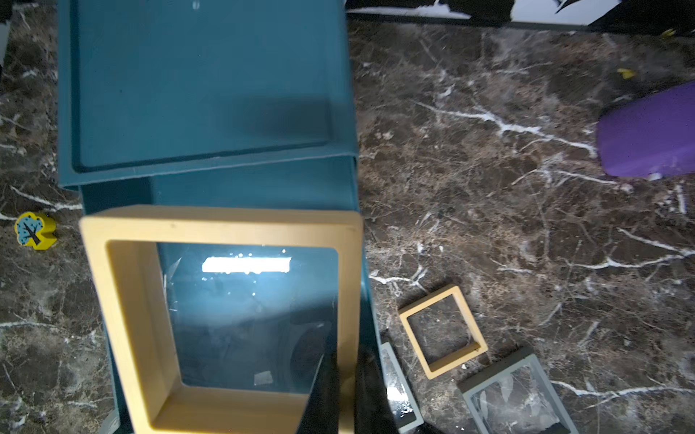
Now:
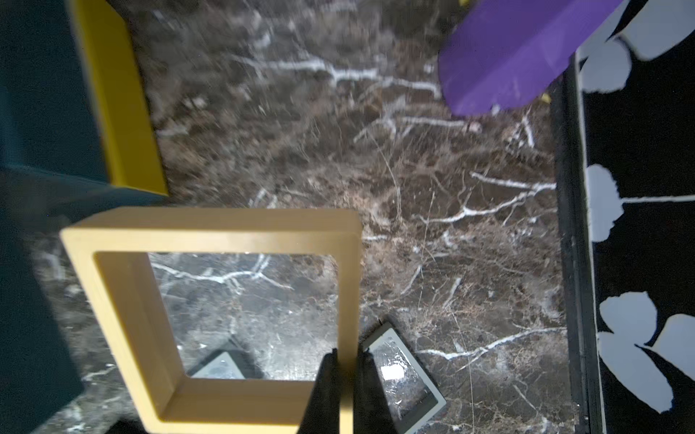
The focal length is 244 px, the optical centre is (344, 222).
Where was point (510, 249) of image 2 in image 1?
[651, 305]
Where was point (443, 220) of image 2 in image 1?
[586, 266]
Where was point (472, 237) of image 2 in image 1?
[613, 286]
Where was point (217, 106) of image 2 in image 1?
[400, 140]
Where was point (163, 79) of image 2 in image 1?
[361, 113]
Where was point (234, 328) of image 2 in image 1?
[389, 323]
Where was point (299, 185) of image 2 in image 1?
[460, 214]
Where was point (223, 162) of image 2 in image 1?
[399, 186]
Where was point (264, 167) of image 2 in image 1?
[431, 195]
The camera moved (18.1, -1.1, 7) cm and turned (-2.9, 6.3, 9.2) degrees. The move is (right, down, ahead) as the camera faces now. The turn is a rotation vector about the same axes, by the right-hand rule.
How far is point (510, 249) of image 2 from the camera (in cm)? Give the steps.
In image 1: (651, 305)
Lens distortion: small
With the camera's turn undone = (651, 305) rotated by (2.9, -6.3, -9.2) degrees = (594, 241)
Shift in x = 594 - 510 = 84 px
Pixels from centre = 594 - 344 = 250 px
Depth = (focal length * move right - pixels from centre * move ahead) / shift = (244 * 18.1 - 250 * 7) / 84 = (4416.4 - 1750) / 84 = 2666.4 / 84 = 31.7 cm
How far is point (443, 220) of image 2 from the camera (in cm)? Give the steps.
In image 1: (586, 266)
Lens distortion: small
With the camera's turn undone = (586, 266) rotated by (2.9, -6.3, -9.2) degrees = (540, 217)
Shift in x = 540 - 443 = 97 px
Pixels from centre = 540 - 344 = 196 px
Depth = (focal length * move right - pixels from centre * move ahead) / shift = (244 * 18.1 - 196 * 7) / 97 = (4416.4 - 1372) / 97 = 3044.4 / 97 = 31.4 cm
